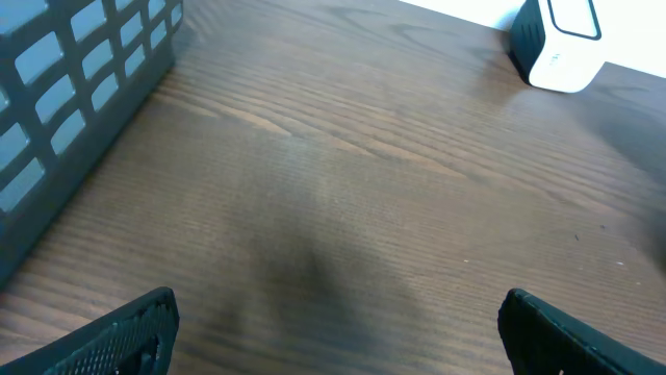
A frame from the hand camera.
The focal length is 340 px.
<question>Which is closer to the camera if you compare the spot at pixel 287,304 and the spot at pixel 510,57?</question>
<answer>spot at pixel 287,304</answer>
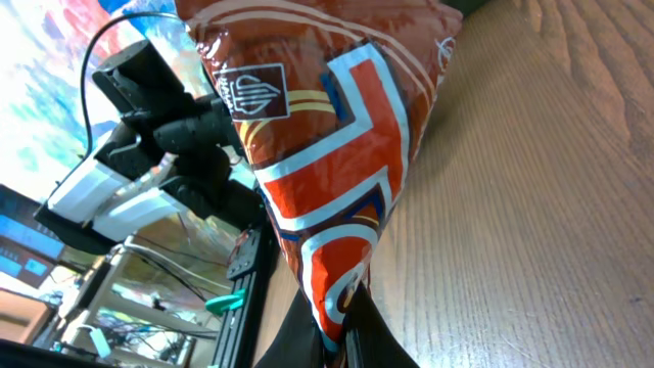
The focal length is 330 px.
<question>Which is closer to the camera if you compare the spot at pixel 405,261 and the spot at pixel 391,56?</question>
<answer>spot at pixel 391,56</answer>
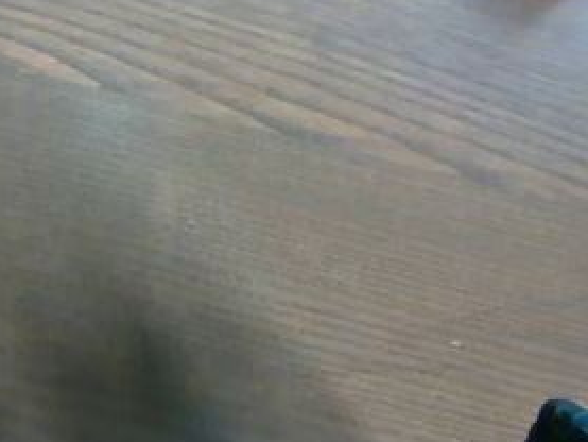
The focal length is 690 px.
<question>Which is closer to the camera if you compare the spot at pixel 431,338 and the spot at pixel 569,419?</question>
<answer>spot at pixel 569,419</answer>
